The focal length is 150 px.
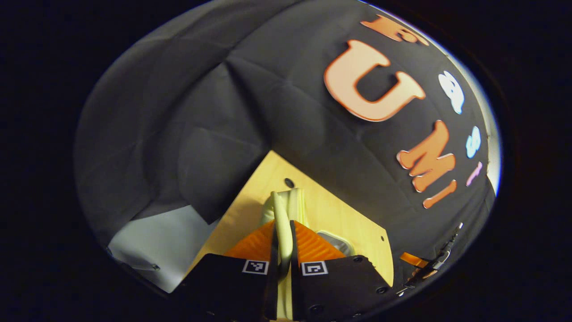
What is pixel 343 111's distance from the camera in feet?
1.658

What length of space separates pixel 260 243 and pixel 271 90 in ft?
2.022

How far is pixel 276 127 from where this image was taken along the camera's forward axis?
2.104 feet

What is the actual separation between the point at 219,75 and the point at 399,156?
36.84 inches

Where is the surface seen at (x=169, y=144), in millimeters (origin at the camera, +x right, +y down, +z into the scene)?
(-561, -102, 521)

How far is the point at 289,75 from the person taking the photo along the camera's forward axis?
480 millimetres

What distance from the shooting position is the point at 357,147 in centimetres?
57.0

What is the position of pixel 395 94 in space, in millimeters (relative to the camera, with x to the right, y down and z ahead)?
(440, -312, 375)

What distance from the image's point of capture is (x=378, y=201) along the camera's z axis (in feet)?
2.265

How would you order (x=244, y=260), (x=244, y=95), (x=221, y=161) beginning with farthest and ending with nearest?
1. (x=221, y=161)
2. (x=244, y=95)
3. (x=244, y=260)

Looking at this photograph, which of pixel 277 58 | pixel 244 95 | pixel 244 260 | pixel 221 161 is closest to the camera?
pixel 244 260

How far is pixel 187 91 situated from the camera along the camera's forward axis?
429 millimetres

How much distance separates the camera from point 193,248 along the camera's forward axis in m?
0.572

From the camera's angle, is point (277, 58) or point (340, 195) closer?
point (277, 58)

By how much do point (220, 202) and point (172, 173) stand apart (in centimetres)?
39.5

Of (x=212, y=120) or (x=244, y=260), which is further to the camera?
(x=212, y=120)

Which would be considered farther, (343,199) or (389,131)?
(343,199)

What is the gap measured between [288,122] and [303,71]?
26.7 cm

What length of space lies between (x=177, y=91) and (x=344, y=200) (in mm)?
1048

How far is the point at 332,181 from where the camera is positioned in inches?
28.26

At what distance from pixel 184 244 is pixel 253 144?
2.645ft

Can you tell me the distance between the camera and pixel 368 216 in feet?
2.540

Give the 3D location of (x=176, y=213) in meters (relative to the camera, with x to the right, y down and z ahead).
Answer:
(-0.701, 0.368, 0.672)
